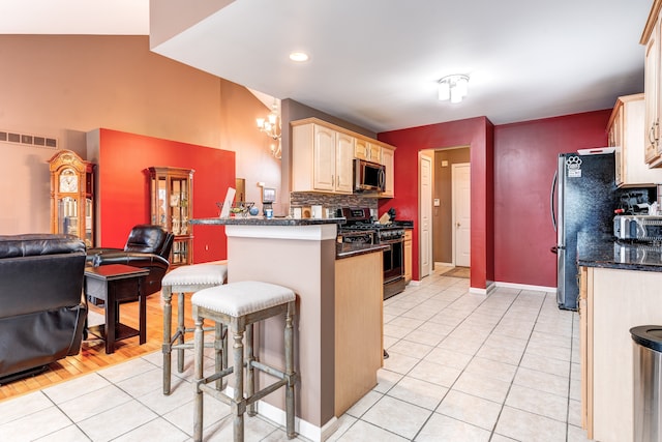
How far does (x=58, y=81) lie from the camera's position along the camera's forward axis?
5.38m

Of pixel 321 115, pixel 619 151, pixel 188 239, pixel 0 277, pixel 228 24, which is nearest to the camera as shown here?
pixel 0 277

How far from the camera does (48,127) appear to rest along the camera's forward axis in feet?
17.3

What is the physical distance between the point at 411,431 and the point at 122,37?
7.36m

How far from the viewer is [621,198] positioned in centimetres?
378

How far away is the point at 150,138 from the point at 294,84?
3.38 m

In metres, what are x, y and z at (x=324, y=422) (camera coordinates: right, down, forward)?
(-0.03, 1.04, 1.75)

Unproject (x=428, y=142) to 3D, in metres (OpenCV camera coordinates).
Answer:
(1.60, -1.29, 5.54)

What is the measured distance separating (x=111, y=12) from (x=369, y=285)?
18.8 ft

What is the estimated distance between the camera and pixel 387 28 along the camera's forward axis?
2609 millimetres

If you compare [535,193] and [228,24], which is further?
[535,193]

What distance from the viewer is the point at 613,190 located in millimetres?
3805

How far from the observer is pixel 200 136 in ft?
23.8

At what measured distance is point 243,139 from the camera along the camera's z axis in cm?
845

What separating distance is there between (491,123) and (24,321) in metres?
5.95

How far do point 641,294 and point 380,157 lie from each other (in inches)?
168

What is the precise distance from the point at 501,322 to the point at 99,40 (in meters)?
7.45

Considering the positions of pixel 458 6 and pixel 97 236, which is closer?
pixel 458 6

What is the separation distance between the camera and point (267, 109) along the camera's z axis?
9.32 m

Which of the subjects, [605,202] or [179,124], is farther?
[179,124]

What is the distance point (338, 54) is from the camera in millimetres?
3045

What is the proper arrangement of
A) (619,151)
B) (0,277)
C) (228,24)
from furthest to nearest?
1. (619,151)
2. (228,24)
3. (0,277)

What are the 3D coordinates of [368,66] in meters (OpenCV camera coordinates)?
(0.37, -1.51, 3.32)
